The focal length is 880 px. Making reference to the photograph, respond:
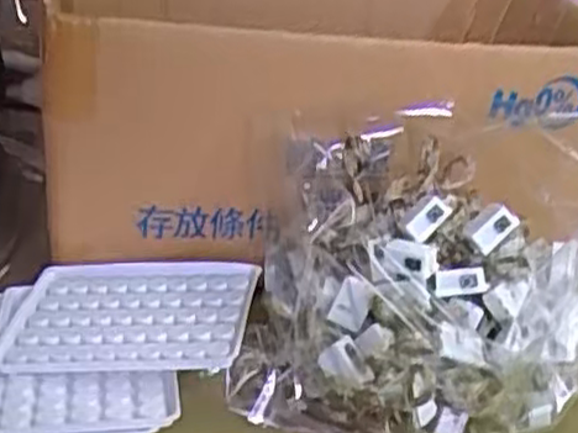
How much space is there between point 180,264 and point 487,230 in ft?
0.576

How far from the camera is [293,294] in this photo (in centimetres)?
47.4

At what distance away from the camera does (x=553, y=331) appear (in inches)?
17.93

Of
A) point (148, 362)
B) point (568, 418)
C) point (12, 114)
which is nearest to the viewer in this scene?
point (148, 362)

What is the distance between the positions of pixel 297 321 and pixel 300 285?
2.0 cm

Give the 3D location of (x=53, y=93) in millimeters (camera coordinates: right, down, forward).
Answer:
(-149, -78, 566)

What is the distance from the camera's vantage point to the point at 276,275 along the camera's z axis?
48.0 centimetres

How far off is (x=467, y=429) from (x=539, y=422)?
4.0 cm

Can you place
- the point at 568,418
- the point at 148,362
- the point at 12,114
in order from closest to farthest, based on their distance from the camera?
1. the point at 148,362
2. the point at 568,418
3. the point at 12,114

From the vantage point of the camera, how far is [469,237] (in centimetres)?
46.0

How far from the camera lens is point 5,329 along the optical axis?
0.474m

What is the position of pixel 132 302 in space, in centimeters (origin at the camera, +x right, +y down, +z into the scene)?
(-8.5, 4.7, 48.2)

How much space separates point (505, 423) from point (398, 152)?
165mm

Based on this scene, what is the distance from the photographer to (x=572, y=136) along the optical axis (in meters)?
0.521

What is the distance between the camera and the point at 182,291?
0.486m

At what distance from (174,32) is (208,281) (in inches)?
5.43

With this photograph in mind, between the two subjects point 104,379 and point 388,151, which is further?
point 388,151

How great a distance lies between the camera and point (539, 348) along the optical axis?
0.447m

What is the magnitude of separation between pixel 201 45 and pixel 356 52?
93 millimetres

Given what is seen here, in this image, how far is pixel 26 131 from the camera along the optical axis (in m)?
0.825

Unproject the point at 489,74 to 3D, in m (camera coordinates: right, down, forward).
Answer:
(0.119, -0.084, 0.519)

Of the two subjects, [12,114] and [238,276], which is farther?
[12,114]

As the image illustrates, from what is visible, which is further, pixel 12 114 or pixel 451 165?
pixel 12 114
